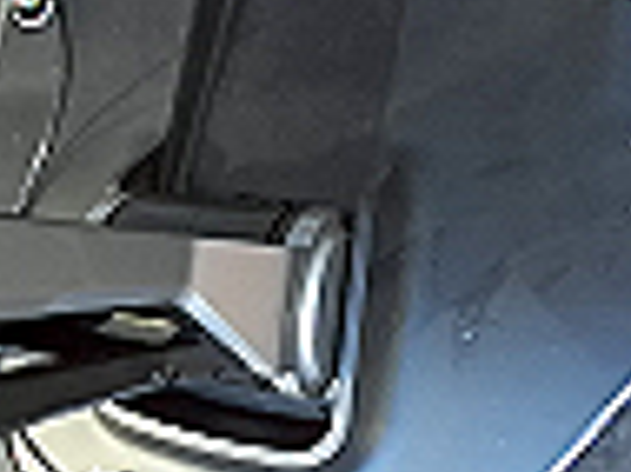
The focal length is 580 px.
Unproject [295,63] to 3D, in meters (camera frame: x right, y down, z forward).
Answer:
(-0.017, -0.149, 0.506)

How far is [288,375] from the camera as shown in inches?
13.61

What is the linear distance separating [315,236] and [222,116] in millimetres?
210

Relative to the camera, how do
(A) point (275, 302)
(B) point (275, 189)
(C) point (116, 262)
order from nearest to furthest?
(C) point (116, 262)
(A) point (275, 302)
(B) point (275, 189)

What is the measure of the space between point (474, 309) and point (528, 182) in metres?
0.09

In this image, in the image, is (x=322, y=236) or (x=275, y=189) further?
(x=275, y=189)

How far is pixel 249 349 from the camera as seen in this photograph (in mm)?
306

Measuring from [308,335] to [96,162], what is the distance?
0.29m

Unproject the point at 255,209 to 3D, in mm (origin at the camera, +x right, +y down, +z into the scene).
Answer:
(-38, -17, 377)

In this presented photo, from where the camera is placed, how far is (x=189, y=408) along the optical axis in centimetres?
46.2

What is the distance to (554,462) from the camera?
35.1cm

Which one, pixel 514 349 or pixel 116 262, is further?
pixel 514 349

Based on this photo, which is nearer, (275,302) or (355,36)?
(275,302)

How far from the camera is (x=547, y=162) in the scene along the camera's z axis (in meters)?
0.38

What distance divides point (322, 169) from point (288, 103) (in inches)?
2.76

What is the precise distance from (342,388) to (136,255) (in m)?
0.20

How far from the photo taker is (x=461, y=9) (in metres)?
0.42

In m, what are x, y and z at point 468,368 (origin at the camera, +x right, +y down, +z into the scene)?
(0.102, 0.088, 0.379)

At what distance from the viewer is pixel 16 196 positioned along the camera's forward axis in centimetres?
54.9

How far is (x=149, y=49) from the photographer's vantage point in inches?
20.59

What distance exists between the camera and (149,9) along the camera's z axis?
531mm

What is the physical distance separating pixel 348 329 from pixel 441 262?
0.08m

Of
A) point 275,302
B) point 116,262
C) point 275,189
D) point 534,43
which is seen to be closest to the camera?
point 116,262
